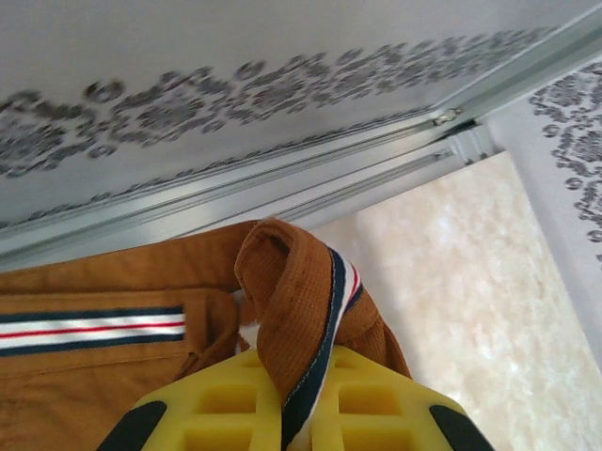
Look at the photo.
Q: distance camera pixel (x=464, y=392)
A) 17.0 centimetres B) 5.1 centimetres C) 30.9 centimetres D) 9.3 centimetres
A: C
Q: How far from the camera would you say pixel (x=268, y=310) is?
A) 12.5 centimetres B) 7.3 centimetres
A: B
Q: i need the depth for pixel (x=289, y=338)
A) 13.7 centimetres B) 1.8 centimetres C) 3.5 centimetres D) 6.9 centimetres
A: D
